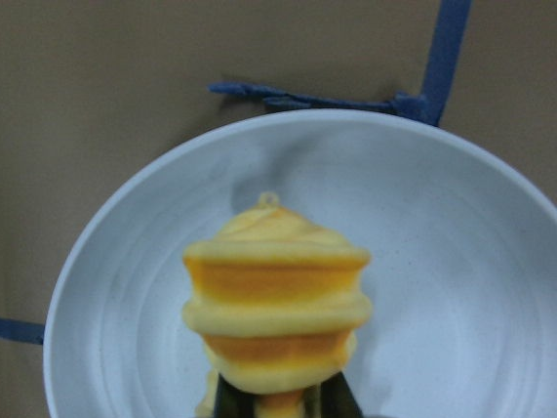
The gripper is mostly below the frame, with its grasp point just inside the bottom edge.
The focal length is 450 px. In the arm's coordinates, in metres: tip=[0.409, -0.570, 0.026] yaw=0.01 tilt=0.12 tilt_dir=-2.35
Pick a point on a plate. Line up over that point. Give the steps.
Plate: pixel (456, 355)
Where the gripper would land: (280, 397)
Gap right in the picture ≈ 0.070 m
Gap up in the picture ≈ 0.002 m
Picture right, in the arm's axes = (cos(yaw), sin(yaw)) = (cos(0.01), sin(0.01)) = (1.000, 0.010)
Picture up, in the arm's axes = (-sin(yaw), cos(yaw)) = (-0.010, 1.000)
Move = gap right × picture right + gap up × picture up = 0.070 × (1.000, 0.010) + 0.002 × (-0.010, 1.000) = (0.070, 0.003) m
Goal = tip + move = (0.409, -0.570) + (0.070, 0.003) = (0.479, -0.567) m
Length of the move = √(0.070² + 0.003²) = 0.070 m
Lined up before moving (within 0.02 m)? 0.070 ≥ 0.02, so no
